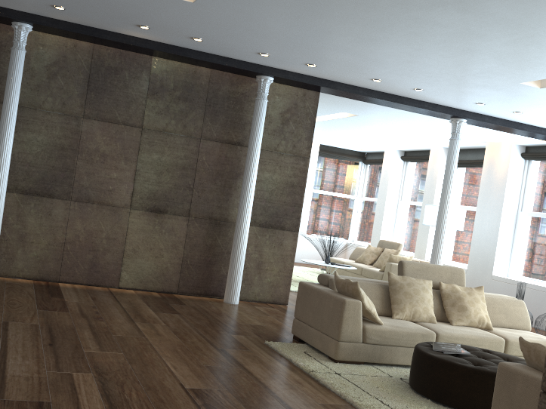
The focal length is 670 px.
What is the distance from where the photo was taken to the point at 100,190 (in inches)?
317

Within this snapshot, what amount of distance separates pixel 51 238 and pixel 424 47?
4.71 meters

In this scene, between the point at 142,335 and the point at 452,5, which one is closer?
the point at 452,5

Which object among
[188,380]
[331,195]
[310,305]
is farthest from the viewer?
[331,195]

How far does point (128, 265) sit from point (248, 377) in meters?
3.64

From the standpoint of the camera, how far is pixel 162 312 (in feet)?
23.2

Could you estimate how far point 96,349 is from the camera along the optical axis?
16.7 ft

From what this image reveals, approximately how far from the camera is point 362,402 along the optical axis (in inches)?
188

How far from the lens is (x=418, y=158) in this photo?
1492 centimetres

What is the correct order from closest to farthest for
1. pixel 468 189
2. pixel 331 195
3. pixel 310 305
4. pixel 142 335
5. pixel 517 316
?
pixel 142 335 < pixel 310 305 < pixel 517 316 < pixel 468 189 < pixel 331 195

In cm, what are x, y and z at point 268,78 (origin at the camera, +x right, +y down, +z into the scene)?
(-6, -158, 841)

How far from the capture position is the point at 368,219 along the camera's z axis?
16.8 m

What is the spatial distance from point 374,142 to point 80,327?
400 inches

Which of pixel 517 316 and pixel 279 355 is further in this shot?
pixel 517 316

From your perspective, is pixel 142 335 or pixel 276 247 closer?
pixel 142 335

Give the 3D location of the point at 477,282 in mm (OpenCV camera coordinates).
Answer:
(3676, 1408, 12234)

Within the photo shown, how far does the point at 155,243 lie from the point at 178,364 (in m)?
3.45

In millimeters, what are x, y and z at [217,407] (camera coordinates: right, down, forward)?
(-345, 1272, 4168)

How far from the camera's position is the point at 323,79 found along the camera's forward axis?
337 inches

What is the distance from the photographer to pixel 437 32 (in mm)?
5884

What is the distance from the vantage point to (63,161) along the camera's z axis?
7869mm

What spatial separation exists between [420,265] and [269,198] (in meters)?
2.53

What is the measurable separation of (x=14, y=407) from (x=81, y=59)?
17.2 feet
